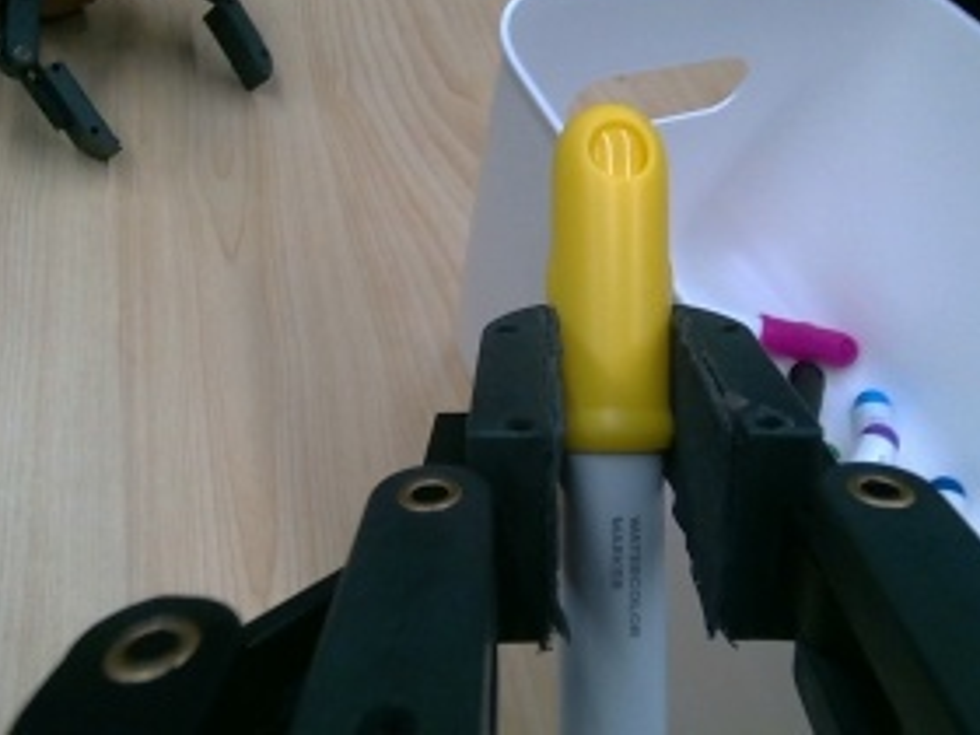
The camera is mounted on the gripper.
Query: Which way in the image should the magenta marker at <792, 341> be dragged so it ends up nearer the yellow-capped marker at <607, 204>, left or right?
Result: left
Query: Would a student be correct in claiming the camera is closer to the yellow-capped marker at <607, 204> than to the magenta marker at <792, 341>?
Result: yes
Query: If columns are counted from the image's right edge, is the yellow-capped marker at <607, 204>'s column number minus the magenta marker at <792, 341>'s positive or negative?
Result: positive
